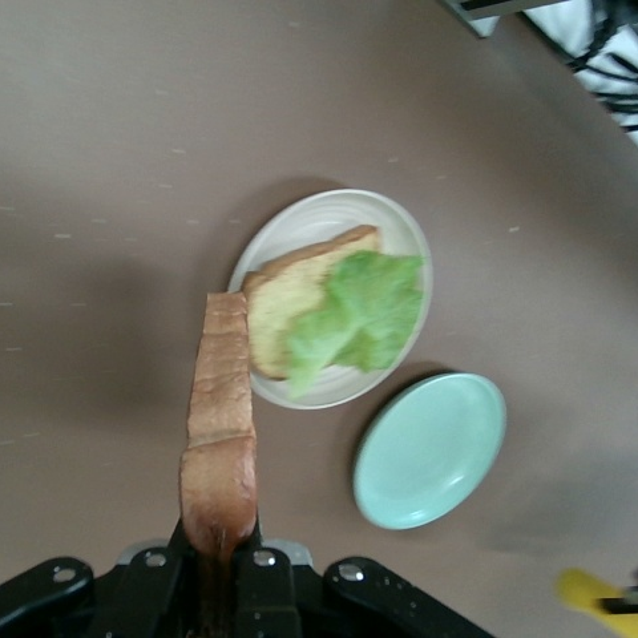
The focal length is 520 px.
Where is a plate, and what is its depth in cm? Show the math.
Location: (431, 445)
Endpoints: (363, 515), (494, 384)
Span in the image = √((494 − 363)² + (515 − 384)²) = 185 px
True span ≈ 20.9 cm
Distance = focal length × true span / span in the image = 520 × 20.9 / 185 = 58.7 cm
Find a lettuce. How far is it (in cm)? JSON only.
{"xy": [360, 328], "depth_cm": 47.0}
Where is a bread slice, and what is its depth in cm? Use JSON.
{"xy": [286, 289], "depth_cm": 42.3}
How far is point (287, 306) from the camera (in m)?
0.429
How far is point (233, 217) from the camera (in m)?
0.412
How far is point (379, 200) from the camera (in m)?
0.431
